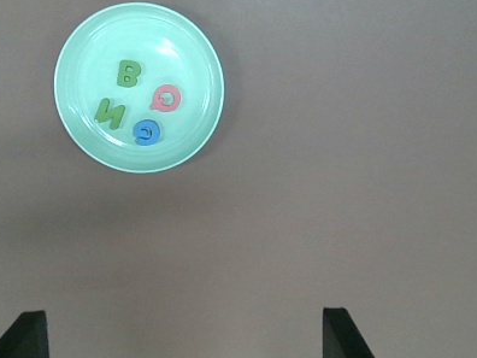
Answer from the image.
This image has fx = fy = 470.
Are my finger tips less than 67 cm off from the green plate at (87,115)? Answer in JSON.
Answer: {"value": true}
